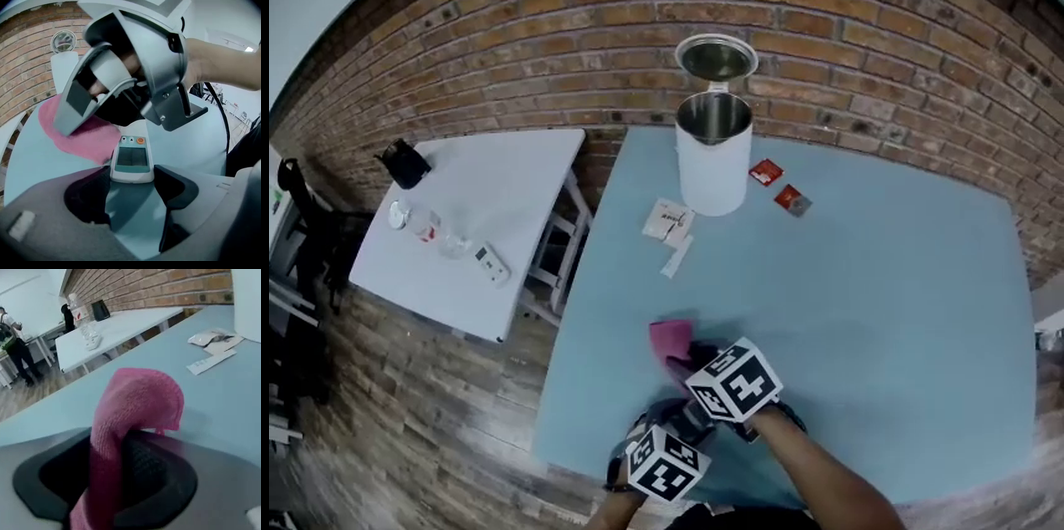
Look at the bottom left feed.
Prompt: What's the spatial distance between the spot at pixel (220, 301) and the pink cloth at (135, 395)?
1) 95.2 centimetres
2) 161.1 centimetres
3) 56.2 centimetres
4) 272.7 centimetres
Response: 3) 56.2 centimetres

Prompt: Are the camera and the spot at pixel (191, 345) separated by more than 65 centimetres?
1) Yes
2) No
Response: 2) No

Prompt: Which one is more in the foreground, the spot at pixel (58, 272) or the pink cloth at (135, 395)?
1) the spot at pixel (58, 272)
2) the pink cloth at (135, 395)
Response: 2) the pink cloth at (135, 395)

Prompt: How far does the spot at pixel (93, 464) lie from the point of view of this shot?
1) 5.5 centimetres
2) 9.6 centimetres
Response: 2) 9.6 centimetres

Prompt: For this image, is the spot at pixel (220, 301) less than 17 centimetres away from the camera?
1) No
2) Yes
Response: 1) No

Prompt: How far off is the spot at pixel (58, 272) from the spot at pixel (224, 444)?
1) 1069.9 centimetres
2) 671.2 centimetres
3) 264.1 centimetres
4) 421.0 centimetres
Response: 3) 264.1 centimetres

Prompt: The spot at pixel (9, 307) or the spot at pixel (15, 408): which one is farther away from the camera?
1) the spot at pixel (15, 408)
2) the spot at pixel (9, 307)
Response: 2) the spot at pixel (9, 307)

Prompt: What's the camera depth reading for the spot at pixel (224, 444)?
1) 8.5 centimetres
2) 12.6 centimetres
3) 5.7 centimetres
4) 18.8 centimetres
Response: 2) 12.6 centimetres

